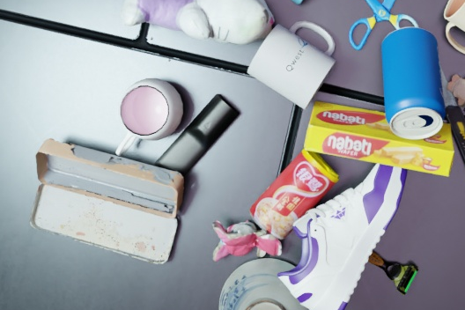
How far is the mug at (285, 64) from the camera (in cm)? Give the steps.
Edge pixels: (316, 24), (274, 91)
Actual size across the line of sight ≈ 11.3 cm
Size in pixels = sqrt((316 - 274)^2 + (91 - 24)^2) = 79 px
Focal length ≈ 810 px
Depth = focal length * actual size / size in pixels = 810 * 11.3 / 79 = 115.9 cm
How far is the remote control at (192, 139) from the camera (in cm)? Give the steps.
Edge pixels: (228, 101), (168, 169)
Actual size across the line of sight ≈ 13.3 cm
Size in pixels = sqrt((228 - 168)^2 + (169 - 101)^2) = 91 px
Depth = focal length * actual size / size in pixels = 810 * 13.3 / 91 = 118.4 cm
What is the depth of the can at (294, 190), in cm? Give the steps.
Edge pixels: (324, 160), (261, 230)
Actual size across the line of sight ≈ 13.4 cm
Size in pixels = sqrt((324 - 261)^2 + (230 - 160)^2) = 94 px
Depth = focal length * actual size / size in pixels = 810 * 13.4 / 94 = 115.5 cm
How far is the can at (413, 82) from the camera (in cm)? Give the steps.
Edge pixels: (409, 26), (416, 139)
Actual size across the line of sight ≈ 15.4 cm
Size in pixels = sqrt((416 - 409)^2 + (139 - 26)^2) = 113 px
Depth = focal length * actual size / size in pixels = 810 * 15.4 / 113 = 110.4 cm
